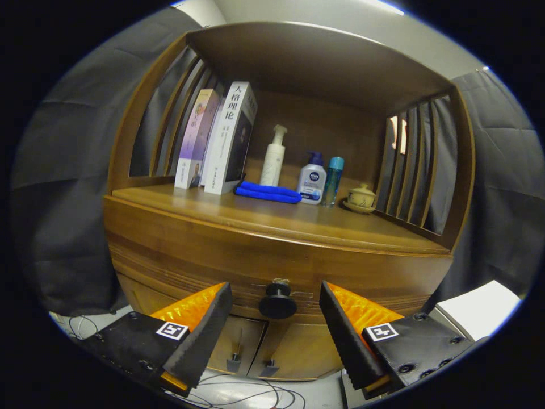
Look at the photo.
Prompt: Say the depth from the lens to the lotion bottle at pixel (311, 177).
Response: 41.3 cm.

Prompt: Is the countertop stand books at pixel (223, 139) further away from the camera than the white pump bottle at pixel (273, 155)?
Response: No.

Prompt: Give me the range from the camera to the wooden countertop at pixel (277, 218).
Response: 23.6 cm.

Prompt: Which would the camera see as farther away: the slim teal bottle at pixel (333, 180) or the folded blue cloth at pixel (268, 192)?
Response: The slim teal bottle.

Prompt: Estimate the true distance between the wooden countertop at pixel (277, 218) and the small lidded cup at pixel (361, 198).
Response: 28.7 cm.

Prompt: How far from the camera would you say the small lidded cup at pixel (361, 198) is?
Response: 42.5 cm.

